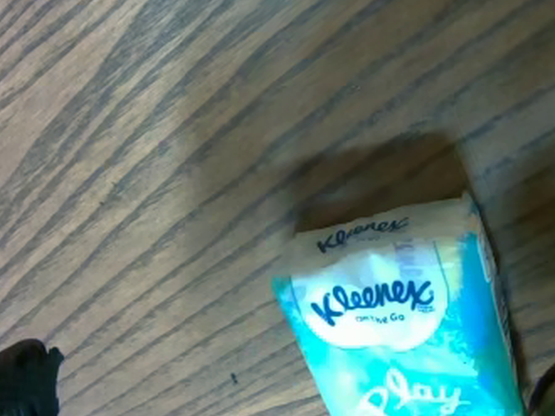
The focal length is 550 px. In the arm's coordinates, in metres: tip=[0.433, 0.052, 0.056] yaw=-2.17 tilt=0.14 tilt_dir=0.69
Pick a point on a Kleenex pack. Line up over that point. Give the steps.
Kleenex pack: at (385, 288)
Spot straight below the gripper: (362, 259)
Error right in the image ≈ 0.006 m
Error up in the image ≈ -0.005 m
Image right, in the arm's axes = (cos(yaw), sin(yaw)) = (cos(-2.17), sin(-2.17)) = (-0.564, -0.826)
Image up, in the arm's axes = (-sin(yaw), cos(yaw)) = (0.826, -0.564)
Move = error right × image right + error up × image up = 0.006 × (-0.564, -0.826) + (-0.005) × (0.826, -0.564) = (-0.008, -0.002) m
New position = tip + move = (0.433, 0.052) + (-0.008, -0.002) = (0.425, 0.050) m
Length of the move = √((-0.008)² + (-0.002)²) = 0.008 m
Lined up already (within 0.02 m)? 0.008 < 0.02, so yes
